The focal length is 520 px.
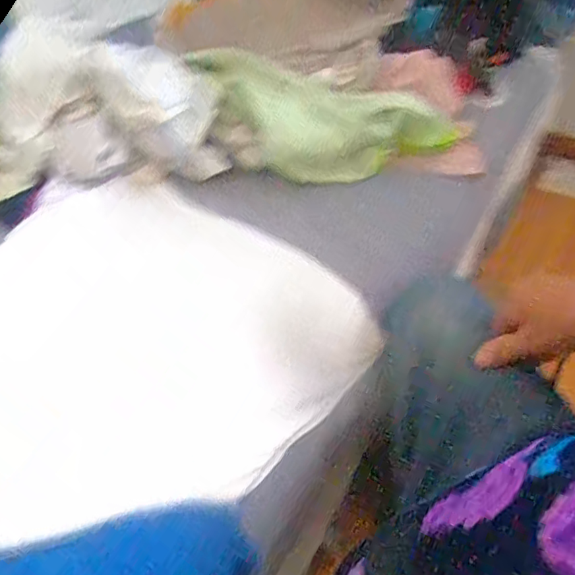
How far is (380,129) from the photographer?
74.4 centimetres

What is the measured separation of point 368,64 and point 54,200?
591 mm

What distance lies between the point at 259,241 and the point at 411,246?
0.708 ft

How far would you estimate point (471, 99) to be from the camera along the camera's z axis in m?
0.903

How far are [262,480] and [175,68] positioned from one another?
579mm

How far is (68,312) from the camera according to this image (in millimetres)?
684

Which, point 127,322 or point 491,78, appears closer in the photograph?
point 127,322

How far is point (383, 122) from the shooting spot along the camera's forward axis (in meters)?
0.737

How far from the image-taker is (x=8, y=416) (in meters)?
0.612

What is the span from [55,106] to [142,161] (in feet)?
0.411

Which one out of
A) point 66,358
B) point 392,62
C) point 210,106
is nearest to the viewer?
point 66,358

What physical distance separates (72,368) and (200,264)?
0.212 metres

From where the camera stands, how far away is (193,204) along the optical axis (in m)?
0.719

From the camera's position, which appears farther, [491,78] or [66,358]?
[491,78]

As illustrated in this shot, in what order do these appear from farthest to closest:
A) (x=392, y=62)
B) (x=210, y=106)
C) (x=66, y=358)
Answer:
(x=392, y=62) > (x=210, y=106) > (x=66, y=358)

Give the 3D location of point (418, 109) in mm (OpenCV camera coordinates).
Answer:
(178, -242, 705)

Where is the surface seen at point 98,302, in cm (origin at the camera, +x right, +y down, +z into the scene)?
(-25.5, 2.0, 69.9)

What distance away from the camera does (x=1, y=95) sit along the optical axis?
694mm

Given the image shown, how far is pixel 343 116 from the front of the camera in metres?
0.686

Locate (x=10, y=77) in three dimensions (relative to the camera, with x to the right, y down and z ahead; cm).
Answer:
(-36.7, -27.8, 68.6)

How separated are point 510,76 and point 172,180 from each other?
0.489 m

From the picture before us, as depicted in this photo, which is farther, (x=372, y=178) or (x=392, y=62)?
(x=392, y=62)

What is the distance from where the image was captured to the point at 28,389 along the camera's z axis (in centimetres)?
63.7
